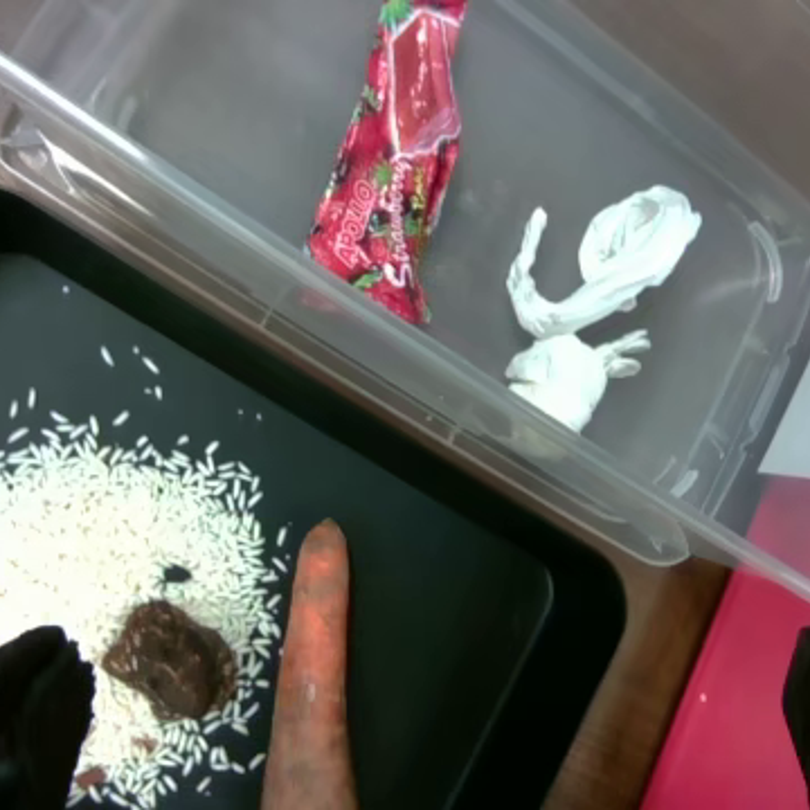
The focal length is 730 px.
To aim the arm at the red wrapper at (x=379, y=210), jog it 21 millimeters left and 19 millimeters up.
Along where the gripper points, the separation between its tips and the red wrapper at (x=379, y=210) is 205 millimeters.
